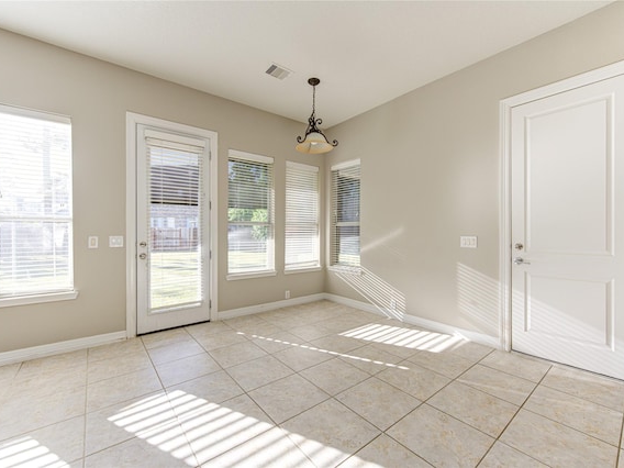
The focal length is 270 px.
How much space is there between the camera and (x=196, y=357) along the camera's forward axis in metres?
2.76

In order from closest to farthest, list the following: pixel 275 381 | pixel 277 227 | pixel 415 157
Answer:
pixel 275 381 → pixel 415 157 → pixel 277 227

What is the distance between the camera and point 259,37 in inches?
105

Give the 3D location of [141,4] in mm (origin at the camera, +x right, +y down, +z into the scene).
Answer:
(-1422, -1914, 2331)

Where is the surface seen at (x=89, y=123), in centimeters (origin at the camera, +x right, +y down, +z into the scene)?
(-240, -120, 304)

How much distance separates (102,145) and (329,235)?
3.42 metres

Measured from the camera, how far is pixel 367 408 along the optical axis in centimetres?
193

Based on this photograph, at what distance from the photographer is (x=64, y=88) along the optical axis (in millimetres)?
2920

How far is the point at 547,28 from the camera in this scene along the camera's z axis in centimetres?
247

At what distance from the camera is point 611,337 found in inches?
87.3

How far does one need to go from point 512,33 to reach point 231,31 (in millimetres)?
2675

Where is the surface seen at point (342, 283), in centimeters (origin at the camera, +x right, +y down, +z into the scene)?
(54, 87, 476)

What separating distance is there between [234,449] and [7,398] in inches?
74.5

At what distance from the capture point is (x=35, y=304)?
9.15 ft

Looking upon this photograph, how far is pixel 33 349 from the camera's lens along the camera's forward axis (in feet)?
9.06

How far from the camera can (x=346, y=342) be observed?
122 inches

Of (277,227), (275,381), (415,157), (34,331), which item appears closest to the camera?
(275,381)

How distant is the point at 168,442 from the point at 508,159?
12.1 ft

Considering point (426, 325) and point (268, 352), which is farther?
point (426, 325)

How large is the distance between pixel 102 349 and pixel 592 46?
5476 mm

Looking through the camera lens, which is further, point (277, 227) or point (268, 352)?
point (277, 227)

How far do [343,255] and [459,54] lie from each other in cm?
322

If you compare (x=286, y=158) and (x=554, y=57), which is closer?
(x=554, y=57)
